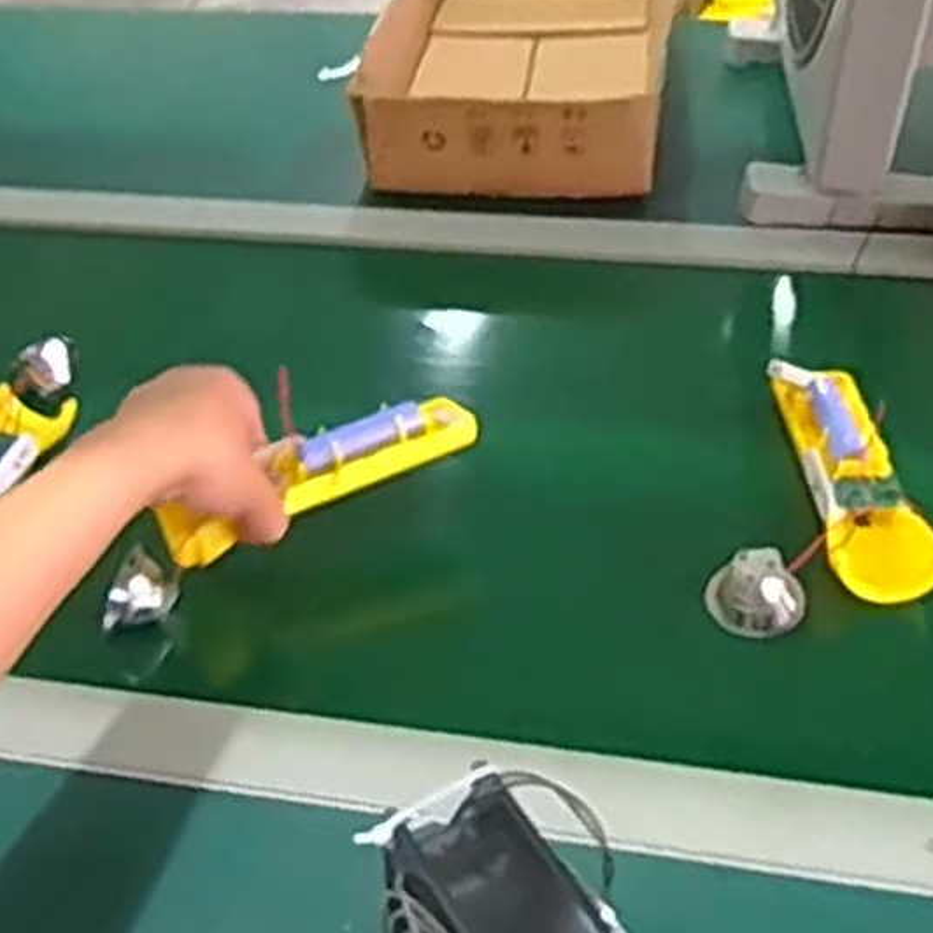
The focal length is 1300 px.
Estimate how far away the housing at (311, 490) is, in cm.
65.5
